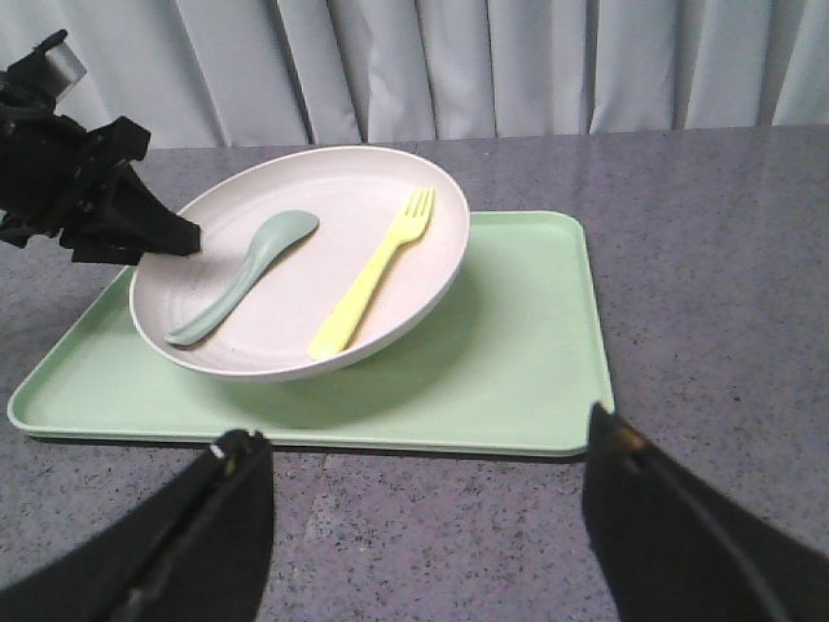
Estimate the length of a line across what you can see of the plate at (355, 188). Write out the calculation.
Physical size: about 22.0 cm
Opposite edges: (133, 321), (467, 210)
Size in pixels = sqrt((467 - 133)^2 + (321 - 210)^2) = 352 px
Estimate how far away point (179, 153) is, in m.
0.780
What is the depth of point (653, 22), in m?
0.638
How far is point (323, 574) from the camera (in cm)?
30.9
